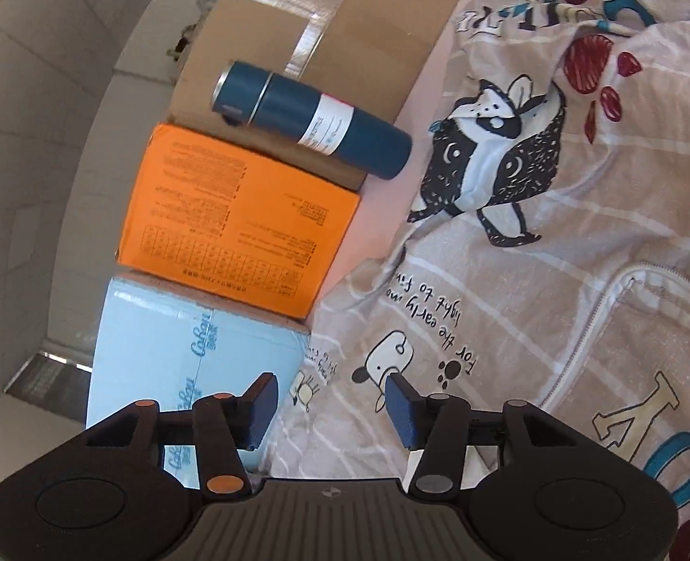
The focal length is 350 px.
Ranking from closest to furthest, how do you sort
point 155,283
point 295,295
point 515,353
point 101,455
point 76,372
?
point 101,455
point 515,353
point 155,283
point 295,295
point 76,372

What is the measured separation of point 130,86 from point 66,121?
2.938ft

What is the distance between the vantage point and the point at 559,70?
0.162 meters

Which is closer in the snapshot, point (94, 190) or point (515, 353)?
point (515, 353)

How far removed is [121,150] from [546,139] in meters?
4.047

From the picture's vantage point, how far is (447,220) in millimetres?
245

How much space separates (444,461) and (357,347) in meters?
0.243

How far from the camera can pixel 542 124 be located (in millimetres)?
193

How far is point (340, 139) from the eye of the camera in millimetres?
351

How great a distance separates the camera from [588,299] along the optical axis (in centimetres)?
14.3

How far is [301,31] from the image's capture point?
34.5cm

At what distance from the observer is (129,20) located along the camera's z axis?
2.441 metres

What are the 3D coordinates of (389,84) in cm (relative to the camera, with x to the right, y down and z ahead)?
(5.9, -25.2, 40.6)

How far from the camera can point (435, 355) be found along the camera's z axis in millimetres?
237

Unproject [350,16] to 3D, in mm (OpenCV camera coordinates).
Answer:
(11, -325, 349)

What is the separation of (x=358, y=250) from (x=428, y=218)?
178mm

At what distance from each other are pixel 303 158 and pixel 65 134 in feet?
11.474

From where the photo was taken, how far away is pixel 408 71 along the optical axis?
0.404 metres

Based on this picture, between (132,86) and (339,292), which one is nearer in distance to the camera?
(339,292)

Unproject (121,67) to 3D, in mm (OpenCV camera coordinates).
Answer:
(-2365, -2348, 2770)

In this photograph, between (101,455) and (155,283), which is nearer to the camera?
(101,455)

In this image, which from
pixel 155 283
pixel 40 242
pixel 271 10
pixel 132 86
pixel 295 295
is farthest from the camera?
pixel 132 86

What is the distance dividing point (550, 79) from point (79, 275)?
4.400m
